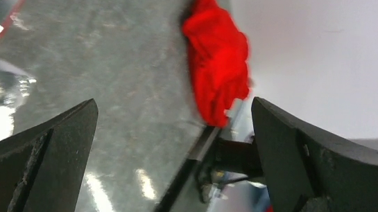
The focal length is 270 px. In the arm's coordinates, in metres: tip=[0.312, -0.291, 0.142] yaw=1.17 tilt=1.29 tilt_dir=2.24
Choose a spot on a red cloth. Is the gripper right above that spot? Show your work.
Red cloth: at (218, 64)
Going straight down, the gripper lands at: (33, 106)
Offset right in the image ≈ 0.306 m
Offset up in the image ≈ 0.071 m
Image right, in the arm's axes = (cos(yaw), sin(yaw)) = (cos(1.17), sin(1.17)) = (0.390, 0.921)
Image up, in the arm's axes = (-sin(yaw), cos(yaw)) = (-0.921, 0.390)
Move = offset right × image right + offset up × image up = 0.306 × (0.390, 0.921) + 0.071 × (-0.921, 0.390) = (0.054, 0.310) m
Target = tip + move = (0.312, -0.291) + (0.054, 0.310) = (0.366, 0.019) m
Length of the move = √(0.054² + 0.310²) = 0.315 m
Lined up (within 0.02 m)? 0.315 ≥ 0.02, so no
